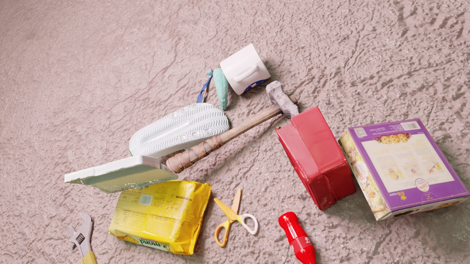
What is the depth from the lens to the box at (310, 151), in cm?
59.6
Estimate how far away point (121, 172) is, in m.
0.682
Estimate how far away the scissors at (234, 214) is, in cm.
69.4
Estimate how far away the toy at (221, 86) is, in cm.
83.5
